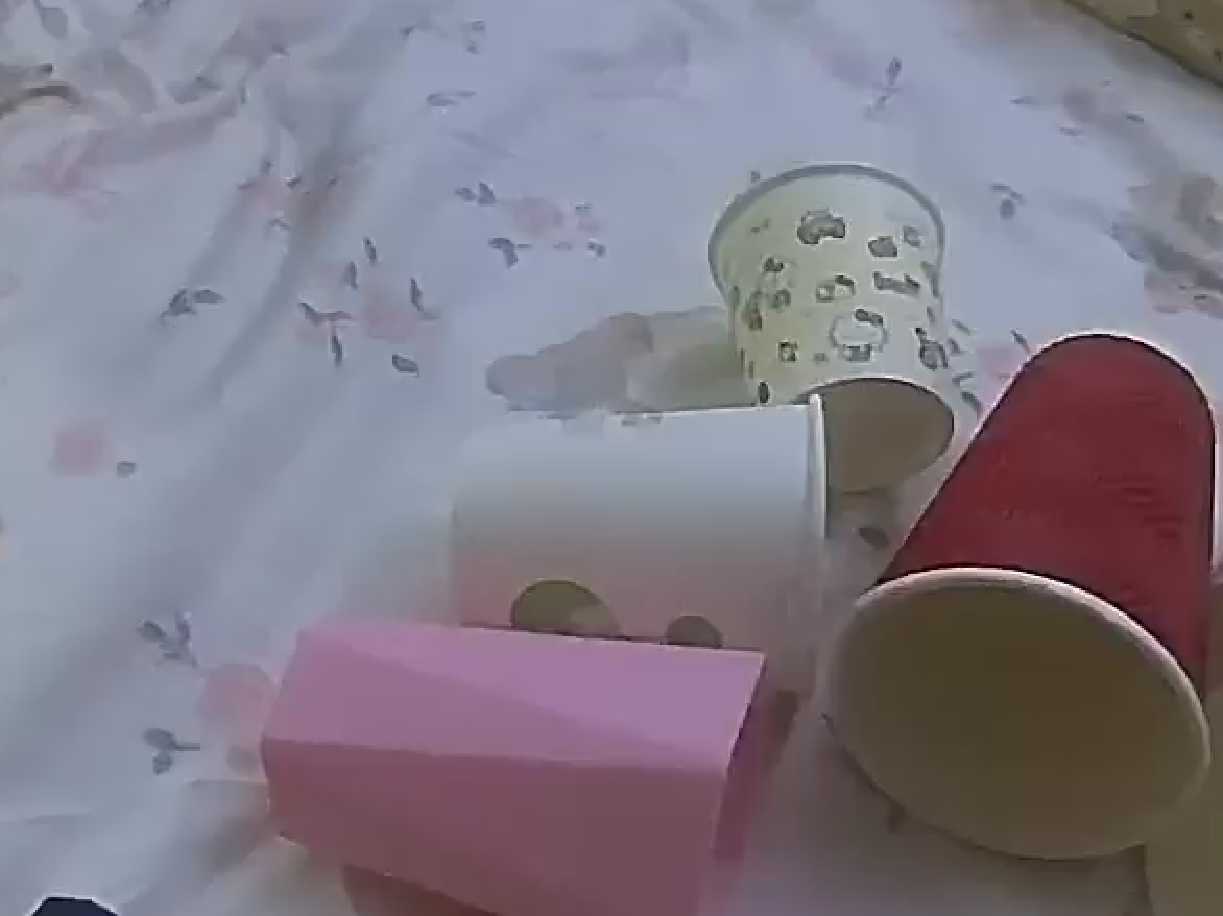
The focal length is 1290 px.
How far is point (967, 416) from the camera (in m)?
0.385
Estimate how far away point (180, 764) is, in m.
0.279
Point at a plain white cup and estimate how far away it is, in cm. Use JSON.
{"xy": [648, 516], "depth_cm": 27.6}
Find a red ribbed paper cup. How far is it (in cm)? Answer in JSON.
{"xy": [1044, 599], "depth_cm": 24.6}
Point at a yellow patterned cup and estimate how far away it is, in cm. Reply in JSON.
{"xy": [835, 297], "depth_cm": 33.0}
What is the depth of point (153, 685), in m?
0.287
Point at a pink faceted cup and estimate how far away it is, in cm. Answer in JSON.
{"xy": [522, 787], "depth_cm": 23.6}
